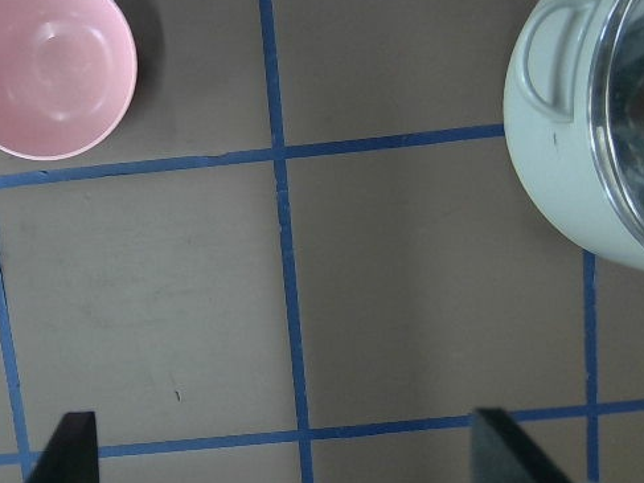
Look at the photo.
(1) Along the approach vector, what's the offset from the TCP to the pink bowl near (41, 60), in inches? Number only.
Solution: 13.0
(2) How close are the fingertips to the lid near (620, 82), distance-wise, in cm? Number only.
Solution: 32.5
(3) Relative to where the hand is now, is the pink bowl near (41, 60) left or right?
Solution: left
